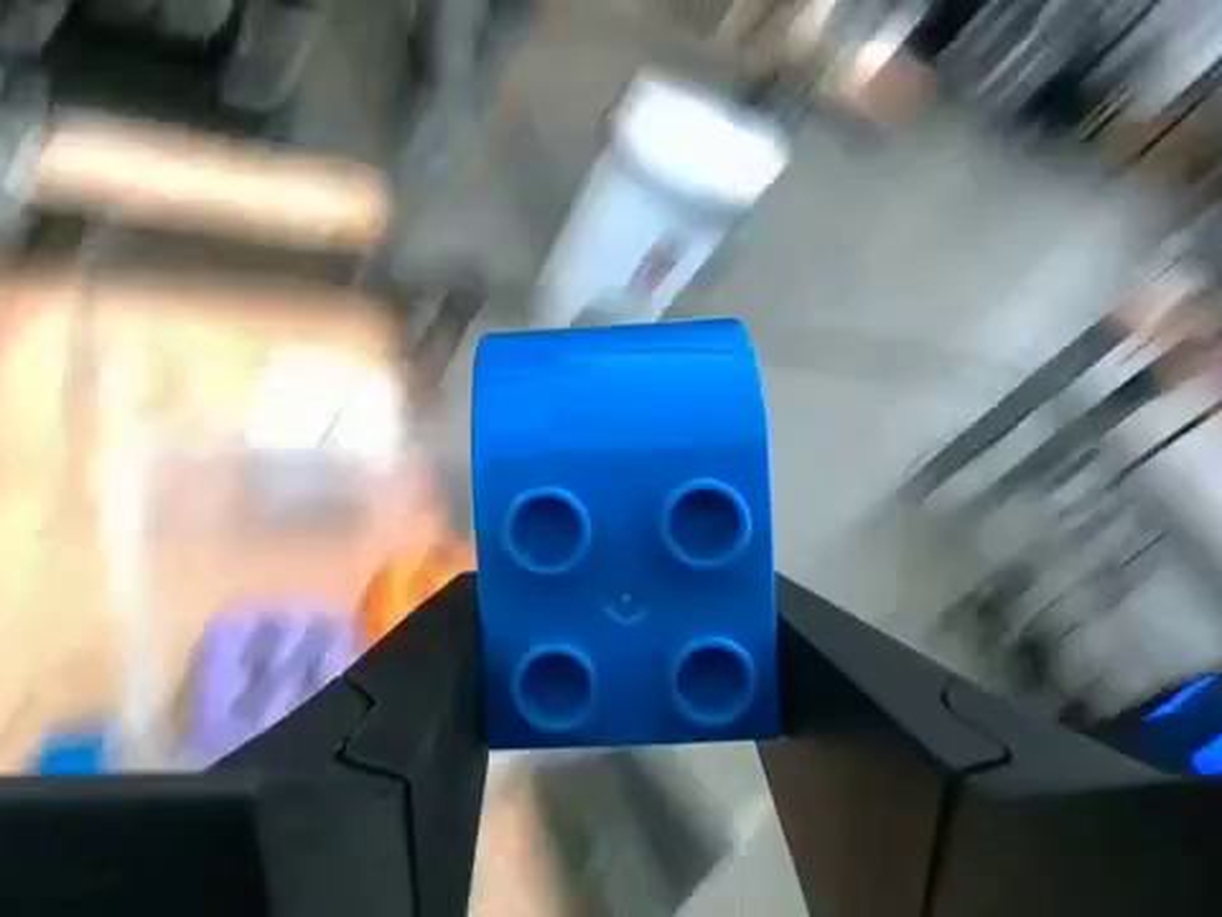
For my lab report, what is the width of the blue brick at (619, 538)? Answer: 31 mm.
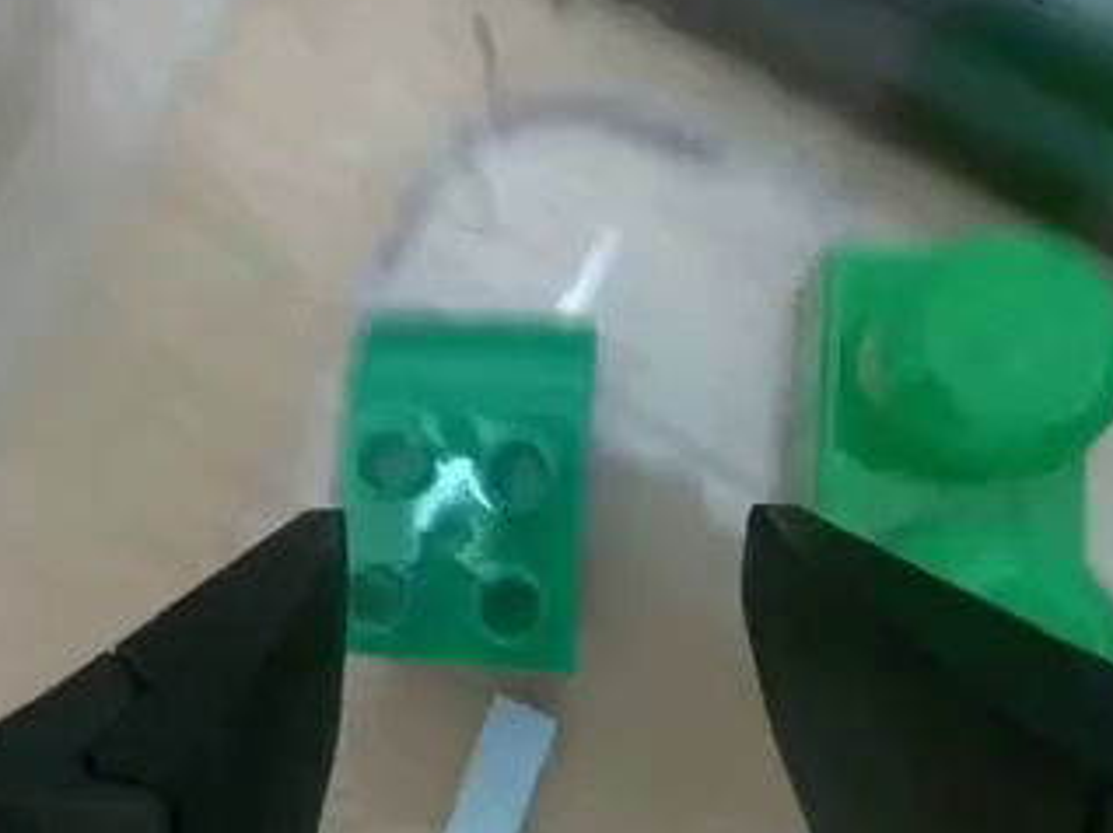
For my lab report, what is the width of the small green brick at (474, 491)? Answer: 30 mm.
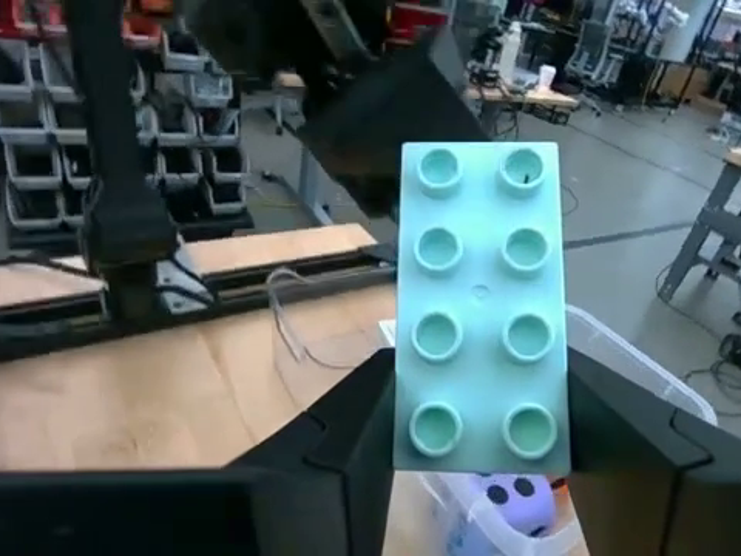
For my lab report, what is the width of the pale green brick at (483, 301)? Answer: 32 mm.
